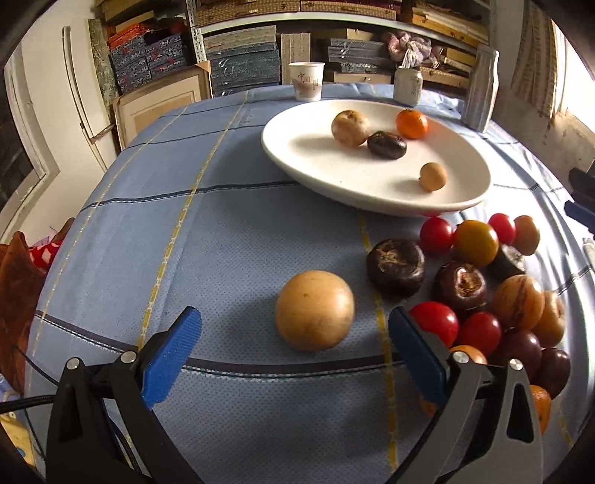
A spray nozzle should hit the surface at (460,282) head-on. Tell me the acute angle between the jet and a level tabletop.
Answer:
Roughly 86°
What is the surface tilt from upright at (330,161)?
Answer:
Roughly 88°
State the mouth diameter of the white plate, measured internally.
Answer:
Roughly 9.6 inches
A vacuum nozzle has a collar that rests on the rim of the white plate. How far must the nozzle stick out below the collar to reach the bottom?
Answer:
Roughly 1.2 inches
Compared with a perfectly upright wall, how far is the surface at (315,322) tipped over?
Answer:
Roughly 62°
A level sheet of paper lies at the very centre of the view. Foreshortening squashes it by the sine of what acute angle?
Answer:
Roughly 50°
